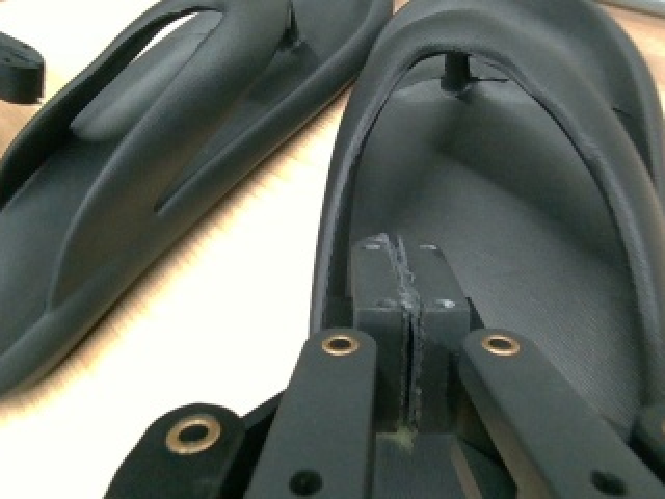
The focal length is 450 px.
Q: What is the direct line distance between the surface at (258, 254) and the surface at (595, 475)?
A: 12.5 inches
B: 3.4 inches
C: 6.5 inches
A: C
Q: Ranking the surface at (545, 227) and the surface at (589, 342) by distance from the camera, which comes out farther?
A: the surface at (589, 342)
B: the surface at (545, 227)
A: B
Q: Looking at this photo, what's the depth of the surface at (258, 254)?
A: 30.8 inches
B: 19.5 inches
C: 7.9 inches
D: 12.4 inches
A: C
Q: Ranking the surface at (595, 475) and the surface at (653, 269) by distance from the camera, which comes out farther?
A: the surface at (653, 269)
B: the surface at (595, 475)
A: A
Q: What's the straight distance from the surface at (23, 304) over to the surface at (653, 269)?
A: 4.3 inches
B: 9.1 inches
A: B
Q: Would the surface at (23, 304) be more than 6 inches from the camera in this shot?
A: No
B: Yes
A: B
